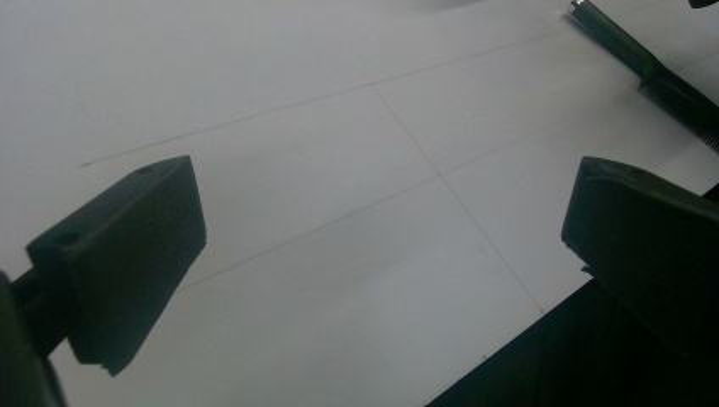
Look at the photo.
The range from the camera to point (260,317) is 18.5 centimetres.
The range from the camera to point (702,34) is 43.8 centimetres.
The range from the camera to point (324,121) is 25.8 centimetres.
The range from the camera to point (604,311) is 22.6 centimetres.
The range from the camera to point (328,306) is 19.5 centimetres.
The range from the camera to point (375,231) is 22.3 centimetres.
